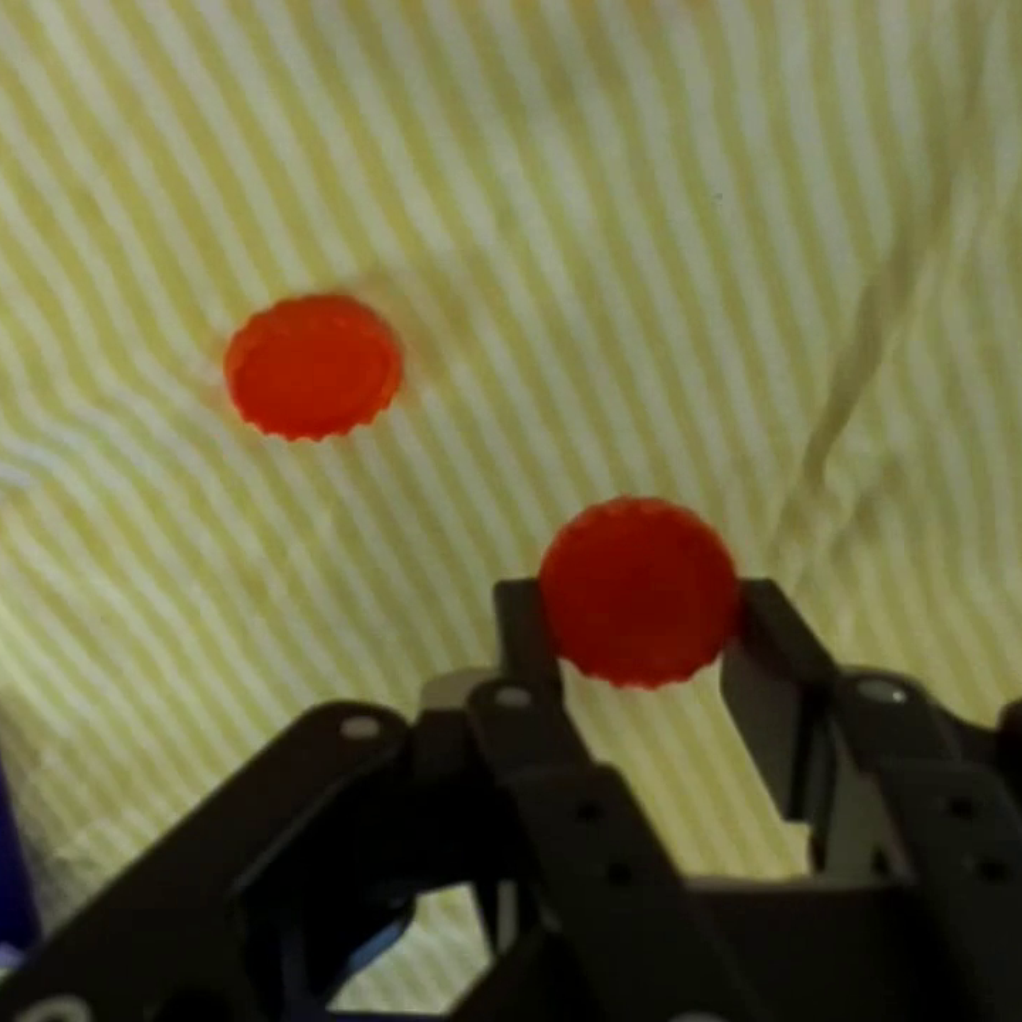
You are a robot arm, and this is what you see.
- width (the orange-red chip @ (643, 575)): 1.1in
- the orange-red chip @ (643, 575) depth (from camera): 6.0in
